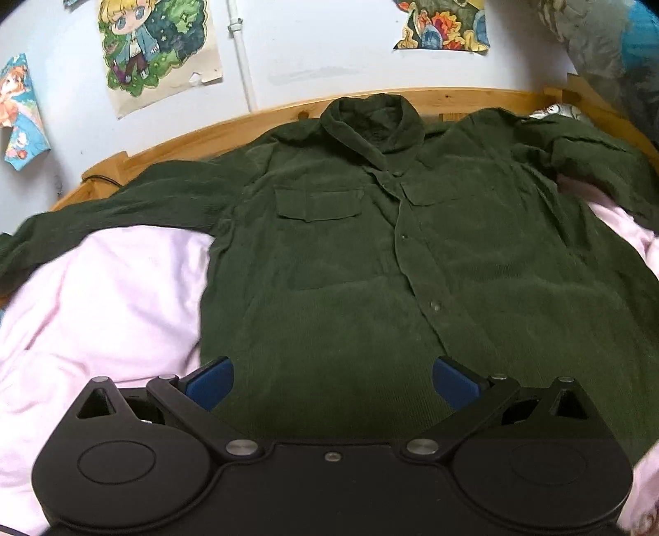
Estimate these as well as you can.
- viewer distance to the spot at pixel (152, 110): 495mm
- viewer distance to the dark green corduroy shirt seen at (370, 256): 390mm
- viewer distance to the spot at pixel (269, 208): 425mm
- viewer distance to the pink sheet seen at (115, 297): 265mm
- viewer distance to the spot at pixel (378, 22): 453mm
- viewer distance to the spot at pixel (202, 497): 42mm
